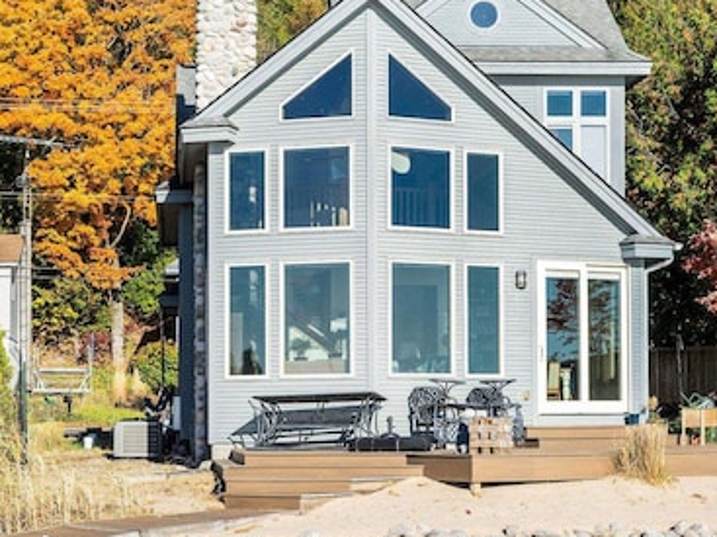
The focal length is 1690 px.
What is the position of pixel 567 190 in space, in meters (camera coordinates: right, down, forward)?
(2.71, -1.01, 21.97)

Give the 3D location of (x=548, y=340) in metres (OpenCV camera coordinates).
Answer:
(2.42, 0.92, 21.56)

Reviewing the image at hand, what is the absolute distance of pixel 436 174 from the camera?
2131cm

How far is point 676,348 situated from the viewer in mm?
30152

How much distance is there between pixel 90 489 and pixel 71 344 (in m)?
29.6

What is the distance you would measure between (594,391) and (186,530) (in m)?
7.48

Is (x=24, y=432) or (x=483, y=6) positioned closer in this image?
(x=24, y=432)

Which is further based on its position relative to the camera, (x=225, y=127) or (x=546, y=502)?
(x=225, y=127)

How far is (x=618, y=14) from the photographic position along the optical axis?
46746mm

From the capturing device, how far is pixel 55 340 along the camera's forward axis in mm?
46642

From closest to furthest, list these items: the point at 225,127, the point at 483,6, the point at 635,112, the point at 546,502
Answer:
the point at 546,502, the point at 225,127, the point at 483,6, the point at 635,112

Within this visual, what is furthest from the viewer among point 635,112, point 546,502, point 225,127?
point 635,112

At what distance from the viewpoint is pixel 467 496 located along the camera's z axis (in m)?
17.6

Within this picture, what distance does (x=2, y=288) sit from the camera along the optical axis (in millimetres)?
43860

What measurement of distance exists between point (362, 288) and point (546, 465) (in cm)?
382

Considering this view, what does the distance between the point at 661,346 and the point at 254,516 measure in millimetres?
15534

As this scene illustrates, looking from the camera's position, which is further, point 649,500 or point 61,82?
point 61,82

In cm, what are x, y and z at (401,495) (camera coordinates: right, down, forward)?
(45, 238, 1776)

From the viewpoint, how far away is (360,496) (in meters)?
17.8

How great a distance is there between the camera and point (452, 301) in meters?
21.1

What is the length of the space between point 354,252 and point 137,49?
24946 millimetres

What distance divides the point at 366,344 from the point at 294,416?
4.61 feet

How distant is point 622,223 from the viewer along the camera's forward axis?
2208 centimetres
